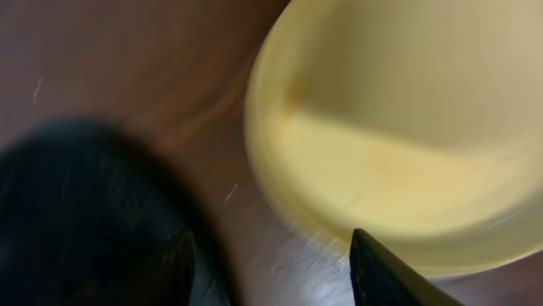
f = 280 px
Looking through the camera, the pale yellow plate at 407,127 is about 6.6 inches away.
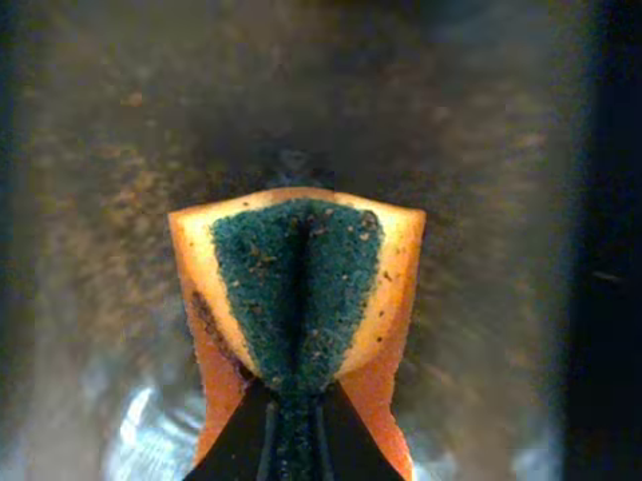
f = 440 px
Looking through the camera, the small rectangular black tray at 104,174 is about 5.0 inches away.
